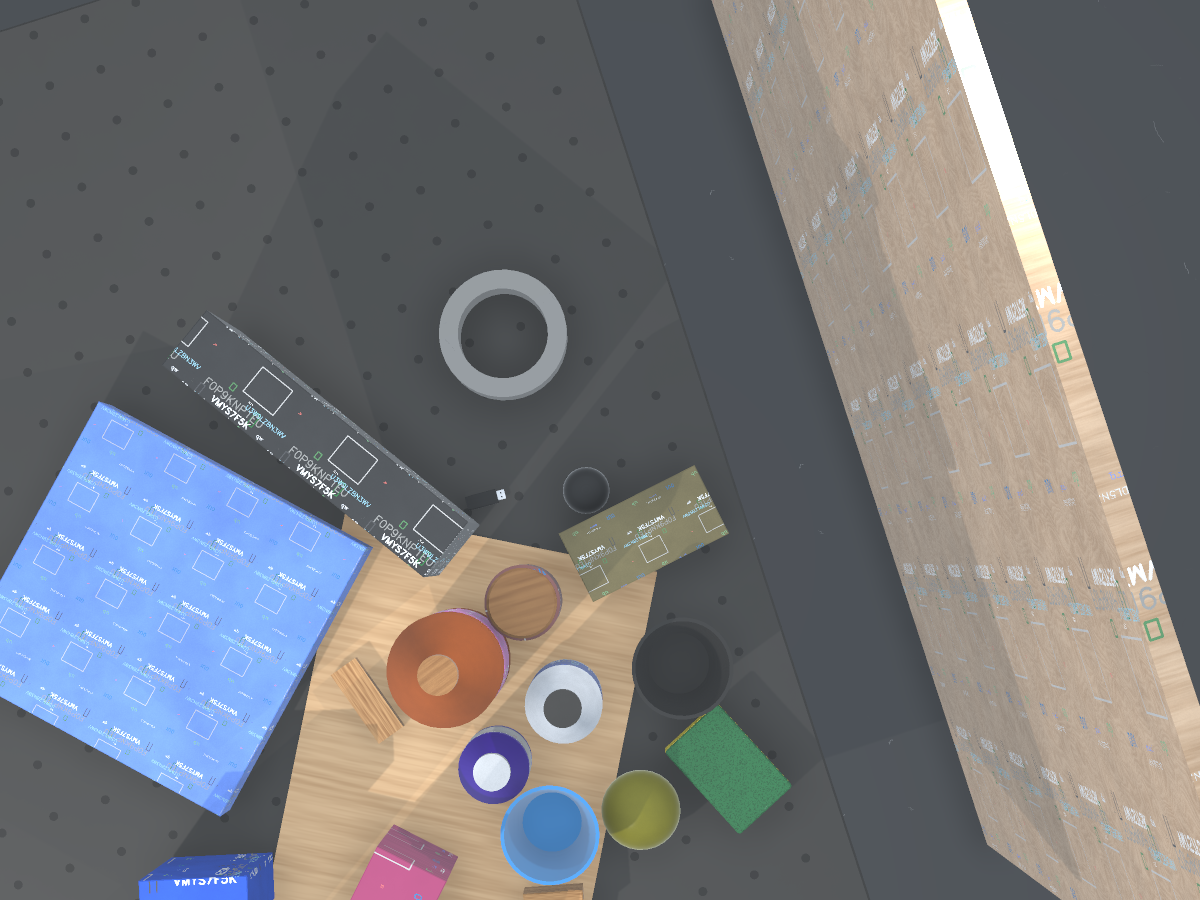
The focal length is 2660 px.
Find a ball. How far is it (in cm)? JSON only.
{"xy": [640, 809], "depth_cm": 220.7}
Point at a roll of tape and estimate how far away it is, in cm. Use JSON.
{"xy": [479, 293], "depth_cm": 224.5}
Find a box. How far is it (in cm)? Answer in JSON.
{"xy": [643, 533], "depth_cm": 221.1}
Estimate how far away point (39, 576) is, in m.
2.220
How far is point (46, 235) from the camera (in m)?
2.295
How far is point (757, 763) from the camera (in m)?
2.241
